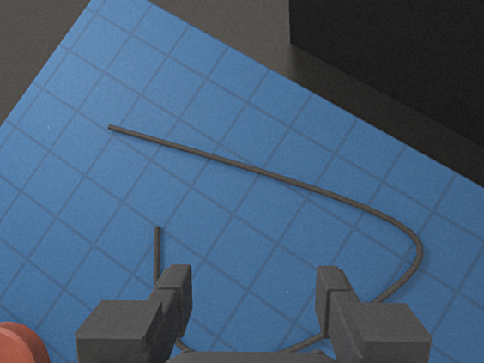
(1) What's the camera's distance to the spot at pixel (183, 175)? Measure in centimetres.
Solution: 32.1
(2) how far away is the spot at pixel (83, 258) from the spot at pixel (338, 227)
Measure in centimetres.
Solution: 22.8
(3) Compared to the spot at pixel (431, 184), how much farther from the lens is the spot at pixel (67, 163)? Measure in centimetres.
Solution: 5.4
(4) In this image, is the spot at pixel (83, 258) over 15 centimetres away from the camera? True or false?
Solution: true
